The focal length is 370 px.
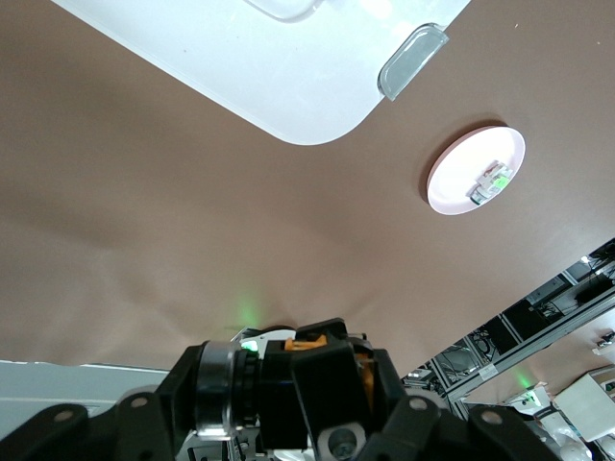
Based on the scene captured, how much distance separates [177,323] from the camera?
2.369 ft

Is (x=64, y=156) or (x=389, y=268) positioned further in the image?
(x=389, y=268)

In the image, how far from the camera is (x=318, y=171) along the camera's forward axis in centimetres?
56.5

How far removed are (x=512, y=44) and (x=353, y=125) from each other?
341 millimetres

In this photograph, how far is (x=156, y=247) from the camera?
57.2 centimetres

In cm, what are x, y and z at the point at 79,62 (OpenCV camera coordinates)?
(-23.3, -17.3, 37.2)

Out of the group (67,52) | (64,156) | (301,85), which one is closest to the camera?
(301,85)

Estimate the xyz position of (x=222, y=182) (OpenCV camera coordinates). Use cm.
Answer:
(-12.5, -7.3, 52.6)

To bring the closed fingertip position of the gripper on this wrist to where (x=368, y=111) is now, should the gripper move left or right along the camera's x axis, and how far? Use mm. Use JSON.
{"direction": "right", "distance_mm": 62}

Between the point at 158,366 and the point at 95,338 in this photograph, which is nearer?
the point at 95,338

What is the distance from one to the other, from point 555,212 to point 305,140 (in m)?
0.79

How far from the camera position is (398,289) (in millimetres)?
893

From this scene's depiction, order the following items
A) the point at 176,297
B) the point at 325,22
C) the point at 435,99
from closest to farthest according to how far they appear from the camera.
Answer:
the point at 325,22, the point at 435,99, the point at 176,297

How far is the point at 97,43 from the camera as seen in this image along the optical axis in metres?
0.37

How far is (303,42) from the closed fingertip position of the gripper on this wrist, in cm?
23.3

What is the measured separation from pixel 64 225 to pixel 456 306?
966 mm

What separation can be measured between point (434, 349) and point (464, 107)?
91.5 cm

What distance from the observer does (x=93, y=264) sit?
55.9 centimetres

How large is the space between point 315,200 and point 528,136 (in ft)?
1.31

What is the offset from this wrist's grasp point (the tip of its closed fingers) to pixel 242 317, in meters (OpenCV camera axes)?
(-0.131, 0.111, 0.613)

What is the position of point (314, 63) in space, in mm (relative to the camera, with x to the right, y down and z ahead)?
(3, -133, 288)

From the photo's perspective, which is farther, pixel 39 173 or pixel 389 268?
pixel 389 268

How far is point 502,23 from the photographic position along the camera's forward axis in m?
0.48

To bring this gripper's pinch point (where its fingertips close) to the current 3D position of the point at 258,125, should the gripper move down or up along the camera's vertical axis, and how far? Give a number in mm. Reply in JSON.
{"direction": "up", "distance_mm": 154}

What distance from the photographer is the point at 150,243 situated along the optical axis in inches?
22.17

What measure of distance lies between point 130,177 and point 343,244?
385 millimetres

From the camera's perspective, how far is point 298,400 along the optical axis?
4.85 inches
